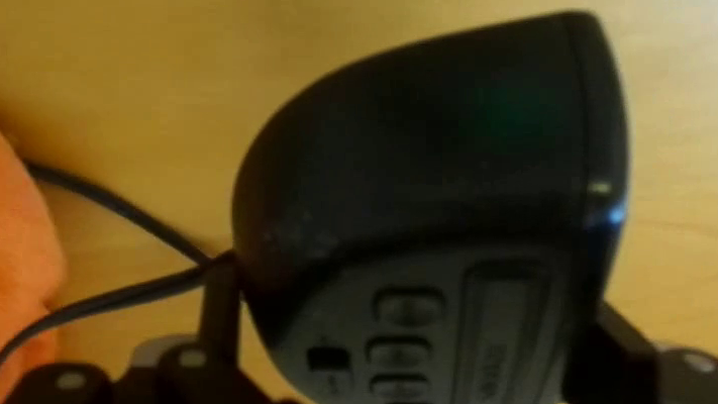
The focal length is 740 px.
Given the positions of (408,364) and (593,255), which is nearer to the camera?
(593,255)

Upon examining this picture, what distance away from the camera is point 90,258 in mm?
254

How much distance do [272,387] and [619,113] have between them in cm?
22.2

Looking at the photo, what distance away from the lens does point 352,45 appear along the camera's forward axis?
0.221 metres

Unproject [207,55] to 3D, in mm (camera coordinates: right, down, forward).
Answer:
(-45, -43, 215)

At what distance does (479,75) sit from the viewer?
0.120m

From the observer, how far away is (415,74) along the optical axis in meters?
0.123

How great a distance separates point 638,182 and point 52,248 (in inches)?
7.50

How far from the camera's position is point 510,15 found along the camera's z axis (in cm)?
22.1

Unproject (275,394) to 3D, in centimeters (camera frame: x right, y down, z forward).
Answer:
(-3.5, 8.0, 30.5)

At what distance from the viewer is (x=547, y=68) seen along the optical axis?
118mm

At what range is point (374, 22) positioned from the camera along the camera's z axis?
0.712 ft

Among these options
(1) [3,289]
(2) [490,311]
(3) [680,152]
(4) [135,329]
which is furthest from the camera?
(4) [135,329]

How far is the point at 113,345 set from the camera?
0.281 m

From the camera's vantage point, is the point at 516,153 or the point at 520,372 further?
the point at 520,372

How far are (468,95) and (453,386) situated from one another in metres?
0.060

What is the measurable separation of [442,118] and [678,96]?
151 mm

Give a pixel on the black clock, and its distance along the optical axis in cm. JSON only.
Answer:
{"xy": [430, 155], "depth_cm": 11.7}
